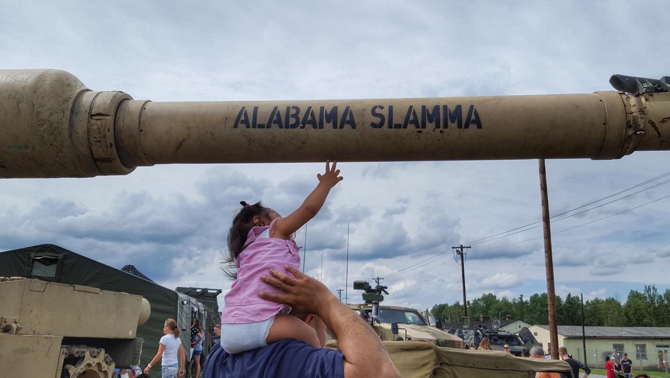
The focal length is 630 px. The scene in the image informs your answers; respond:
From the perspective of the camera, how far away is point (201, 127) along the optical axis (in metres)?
2.48

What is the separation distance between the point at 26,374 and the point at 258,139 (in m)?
5.46

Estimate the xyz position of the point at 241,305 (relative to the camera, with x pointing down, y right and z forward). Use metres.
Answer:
(0.34, -0.28, 1.89)

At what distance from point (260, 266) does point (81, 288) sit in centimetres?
712

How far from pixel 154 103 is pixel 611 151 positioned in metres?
1.82

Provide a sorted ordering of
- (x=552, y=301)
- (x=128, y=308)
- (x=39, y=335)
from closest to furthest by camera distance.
(x=39, y=335)
(x=128, y=308)
(x=552, y=301)

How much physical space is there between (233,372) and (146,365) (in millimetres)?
16090

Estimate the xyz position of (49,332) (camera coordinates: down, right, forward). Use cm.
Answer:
(169, -338, 760)

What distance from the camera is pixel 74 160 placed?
2.53 m

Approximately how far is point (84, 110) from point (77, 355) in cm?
668

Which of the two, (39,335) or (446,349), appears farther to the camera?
(39,335)

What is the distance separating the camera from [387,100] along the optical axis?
2.51 metres

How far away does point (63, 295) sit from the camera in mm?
7944

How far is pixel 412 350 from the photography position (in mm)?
5739

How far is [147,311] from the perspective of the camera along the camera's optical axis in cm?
1085

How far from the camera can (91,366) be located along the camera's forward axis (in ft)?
28.5

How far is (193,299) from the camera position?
2140 cm

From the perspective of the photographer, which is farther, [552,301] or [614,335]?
[614,335]

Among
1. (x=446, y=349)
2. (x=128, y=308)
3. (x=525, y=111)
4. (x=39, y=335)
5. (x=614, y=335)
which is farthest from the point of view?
(x=614, y=335)

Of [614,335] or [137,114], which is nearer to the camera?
[137,114]

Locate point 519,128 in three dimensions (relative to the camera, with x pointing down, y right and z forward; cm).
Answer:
(-23, 70, 240)

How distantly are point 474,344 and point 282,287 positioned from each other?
23917 mm

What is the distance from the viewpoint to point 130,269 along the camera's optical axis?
21.9 m
